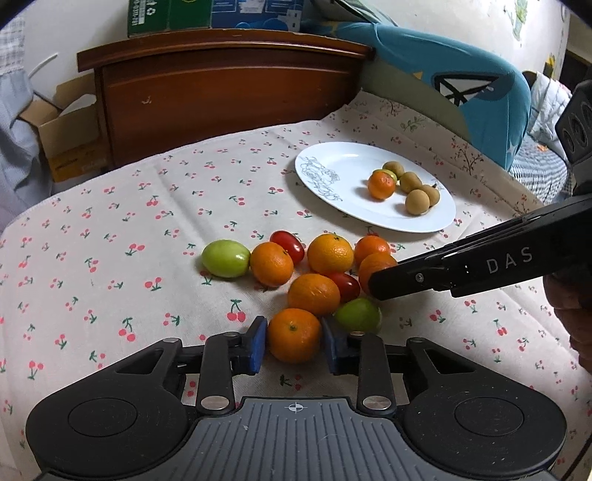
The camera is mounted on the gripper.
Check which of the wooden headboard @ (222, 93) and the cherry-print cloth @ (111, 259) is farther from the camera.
The wooden headboard
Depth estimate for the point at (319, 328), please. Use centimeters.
14.4 centimeters
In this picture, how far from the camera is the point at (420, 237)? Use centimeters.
26.5 centimeters
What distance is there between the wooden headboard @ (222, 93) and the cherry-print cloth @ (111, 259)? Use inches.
11.8 inches
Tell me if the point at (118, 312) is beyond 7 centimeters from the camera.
Yes
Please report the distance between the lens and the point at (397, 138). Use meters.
0.410 meters
